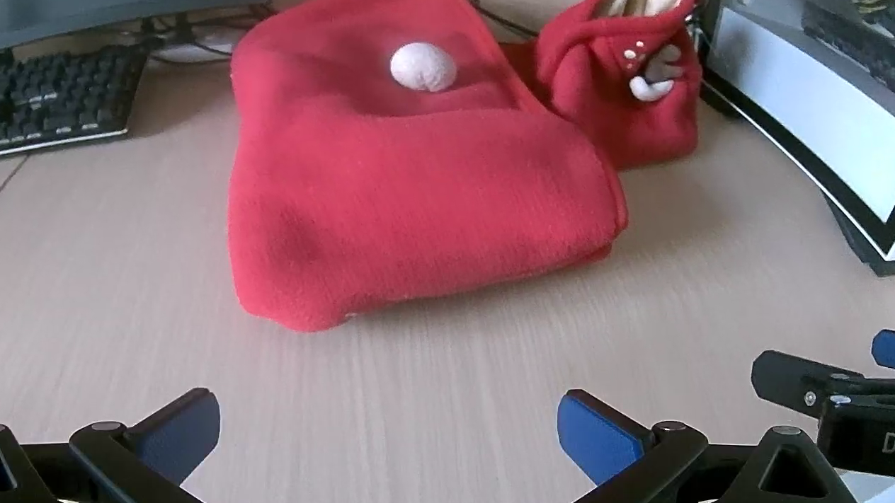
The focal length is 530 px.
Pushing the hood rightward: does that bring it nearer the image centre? no
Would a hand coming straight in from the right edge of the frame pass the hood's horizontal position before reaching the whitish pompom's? yes
